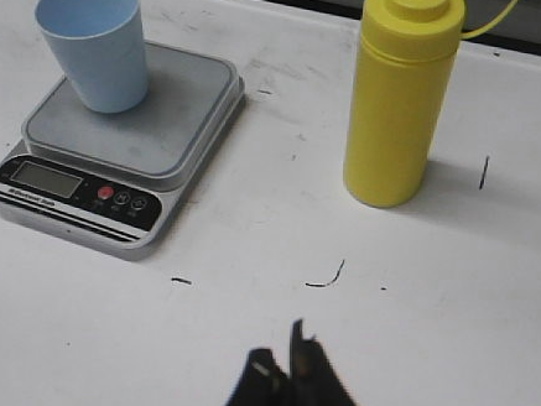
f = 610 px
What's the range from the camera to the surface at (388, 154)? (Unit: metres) 0.441
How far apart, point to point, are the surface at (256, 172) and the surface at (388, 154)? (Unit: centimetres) 12.2
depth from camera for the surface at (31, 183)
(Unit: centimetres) 48.4
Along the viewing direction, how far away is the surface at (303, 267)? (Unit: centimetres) 45.7
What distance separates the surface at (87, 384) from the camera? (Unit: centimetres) 40.3
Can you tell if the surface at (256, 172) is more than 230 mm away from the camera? yep
